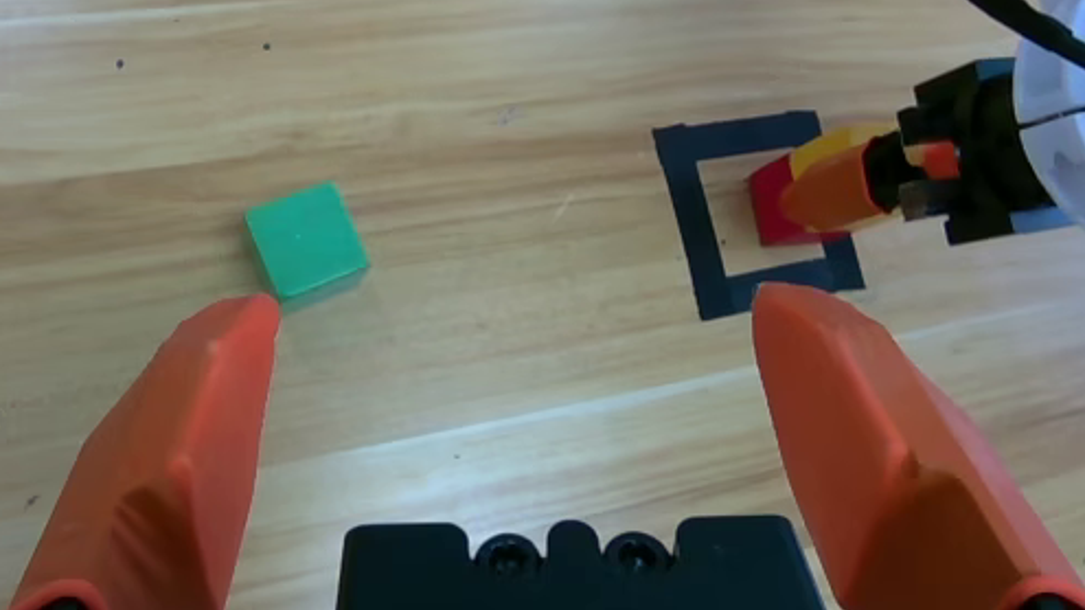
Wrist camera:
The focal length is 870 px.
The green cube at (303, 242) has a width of 4.2 centimeters.
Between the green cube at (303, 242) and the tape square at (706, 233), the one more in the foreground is the green cube.
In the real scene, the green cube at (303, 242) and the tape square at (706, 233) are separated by 21.2 centimeters, point to point.
